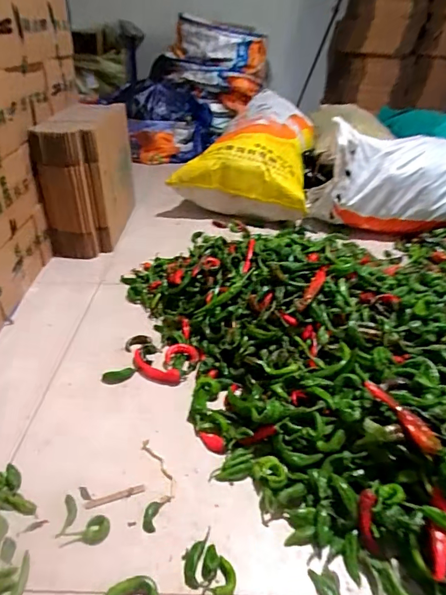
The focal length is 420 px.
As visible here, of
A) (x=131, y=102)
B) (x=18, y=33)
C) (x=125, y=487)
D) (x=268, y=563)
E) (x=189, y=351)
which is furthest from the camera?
(x=131, y=102)

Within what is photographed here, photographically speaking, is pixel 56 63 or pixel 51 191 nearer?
pixel 51 191

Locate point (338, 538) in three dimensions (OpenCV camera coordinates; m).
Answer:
(0.168, 0.350, 0.609)

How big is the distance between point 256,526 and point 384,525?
18.4 centimetres

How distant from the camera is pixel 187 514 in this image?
65.2 centimetres

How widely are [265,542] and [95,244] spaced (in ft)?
3.664

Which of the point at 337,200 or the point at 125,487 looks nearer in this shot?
the point at 125,487

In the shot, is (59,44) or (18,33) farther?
(59,44)

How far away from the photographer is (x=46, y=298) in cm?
120.5

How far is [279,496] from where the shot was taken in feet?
2.154

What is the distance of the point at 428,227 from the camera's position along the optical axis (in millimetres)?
1436

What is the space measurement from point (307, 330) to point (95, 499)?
0.503m

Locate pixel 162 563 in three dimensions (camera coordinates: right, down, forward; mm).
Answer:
(-84, 373, 590)

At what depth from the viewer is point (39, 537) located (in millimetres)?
618

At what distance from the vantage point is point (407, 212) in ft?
4.600

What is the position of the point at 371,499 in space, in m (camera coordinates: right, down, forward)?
(0.210, 0.286, 0.593)

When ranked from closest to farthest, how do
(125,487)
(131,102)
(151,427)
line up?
(125,487), (151,427), (131,102)

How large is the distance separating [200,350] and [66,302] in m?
0.470

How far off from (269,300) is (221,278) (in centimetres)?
17.7

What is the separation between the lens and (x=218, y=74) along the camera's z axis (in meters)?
2.644

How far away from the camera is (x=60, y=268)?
1352mm

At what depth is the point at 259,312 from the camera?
926 millimetres

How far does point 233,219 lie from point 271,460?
3.702 feet
